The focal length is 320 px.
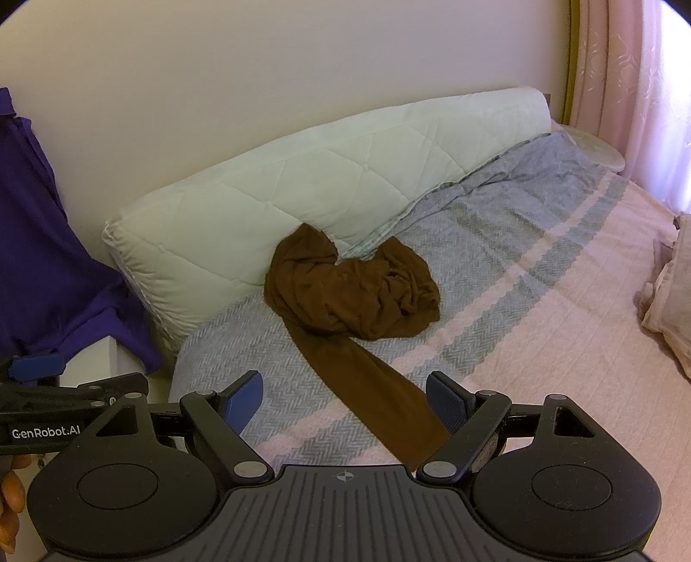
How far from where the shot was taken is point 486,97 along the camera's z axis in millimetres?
769

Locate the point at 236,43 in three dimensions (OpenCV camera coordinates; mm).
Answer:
(-189, -485, 455)

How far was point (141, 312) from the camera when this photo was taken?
647 millimetres

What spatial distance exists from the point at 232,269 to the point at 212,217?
111mm

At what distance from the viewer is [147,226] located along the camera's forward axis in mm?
524

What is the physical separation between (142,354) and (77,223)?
31.6 centimetres

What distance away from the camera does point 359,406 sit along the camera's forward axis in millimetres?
463

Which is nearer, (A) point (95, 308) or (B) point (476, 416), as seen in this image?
(B) point (476, 416)

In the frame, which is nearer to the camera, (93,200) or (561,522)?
(561,522)

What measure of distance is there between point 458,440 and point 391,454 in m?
0.38

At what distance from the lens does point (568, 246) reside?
1.892ft

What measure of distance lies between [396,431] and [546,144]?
3.398 feet

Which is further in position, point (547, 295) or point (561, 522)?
point (547, 295)

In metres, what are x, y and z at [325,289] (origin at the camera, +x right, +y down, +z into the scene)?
(-0.018, -0.016, 0.595)

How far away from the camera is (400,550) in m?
0.04

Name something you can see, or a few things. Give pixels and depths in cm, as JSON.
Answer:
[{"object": "brown garment", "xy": [350, 298], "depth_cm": 58.9}, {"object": "white quilted bolster", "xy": [276, 190], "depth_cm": 59.9}]

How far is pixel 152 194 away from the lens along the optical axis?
0.54 m

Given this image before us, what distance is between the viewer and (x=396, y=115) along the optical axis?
0.67 meters
